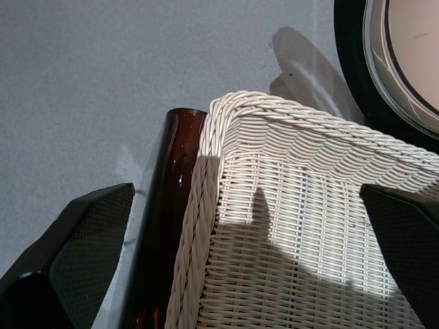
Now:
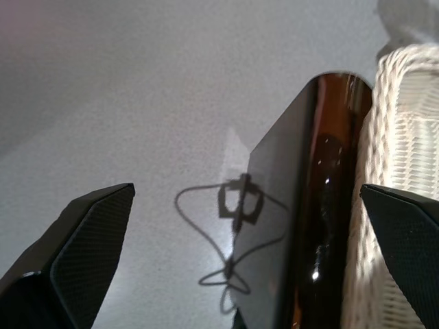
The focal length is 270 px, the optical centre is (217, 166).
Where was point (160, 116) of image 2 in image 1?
[43, 127]
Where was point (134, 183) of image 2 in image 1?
[2, 203]
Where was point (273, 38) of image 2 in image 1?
[175, 56]
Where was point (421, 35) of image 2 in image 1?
[306, 72]
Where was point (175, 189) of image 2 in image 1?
[55, 211]
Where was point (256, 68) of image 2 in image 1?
[155, 84]
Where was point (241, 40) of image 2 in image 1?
[142, 53]
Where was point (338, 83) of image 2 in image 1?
[190, 119]
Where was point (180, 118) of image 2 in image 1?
[66, 131]
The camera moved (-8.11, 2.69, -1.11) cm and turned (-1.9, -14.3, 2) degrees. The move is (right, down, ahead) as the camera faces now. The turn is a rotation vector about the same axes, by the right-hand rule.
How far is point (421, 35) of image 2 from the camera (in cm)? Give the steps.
Match in image 1: (306, 72)
Lens distortion: small
Without the rotation = (306, 72) rotated by (1.9, 14.3, -2) degrees = (387, 44)
Parallax in x = 387 − 421 = -34 px
Pixels from centre = 387 − 217 = 170 px
Depth = (focal length × move right − pixels from centre × move ahead) ÷ parallax = (270 × (-8.11) − 170 × (-1.11)) ÷ (-34) = (-2189.7 − (-188.7)) ÷ (-34) = -2001 ÷ (-34) = 58.9 cm
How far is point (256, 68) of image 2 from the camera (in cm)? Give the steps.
Match in image 1: (155, 84)
Lens distortion: small
Without the rotation = (155, 84) rotated by (1.9, 14.3, -2) degrees = (220, 77)
Parallax in x = 220 − 256 = -36 px
Pixels from centre = 220 − 217 = 3 px
Depth = (focal length × move right − pixels from centre × move ahead) ÷ parallax = (270 × (-8.11) − 3 × (-1.11)) ÷ (-36) = (-2189.7 − (-3.33)) ÷ (-36) = -2186.37 ÷ (-36) = 60.7 cm
